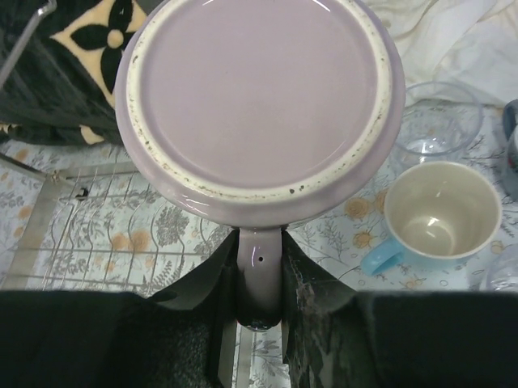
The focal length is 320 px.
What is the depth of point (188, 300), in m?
0.072
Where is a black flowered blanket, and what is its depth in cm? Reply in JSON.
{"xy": [57, 96], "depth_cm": 44.7}
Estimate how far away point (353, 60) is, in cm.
10.9
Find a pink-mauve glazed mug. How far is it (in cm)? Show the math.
Position in the image: (260, 107)
Edges: (127, 47), (350, 195)
Size in the image = √((350 − 127)² + (195 − 47)²) = 268 px
Real size ≈ 9.5 cm
Distance from the camera = focal length × real size ÷ size in the image = 320 × 9.5 ÷ 268 = 11.3 cm
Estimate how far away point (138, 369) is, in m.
0.041
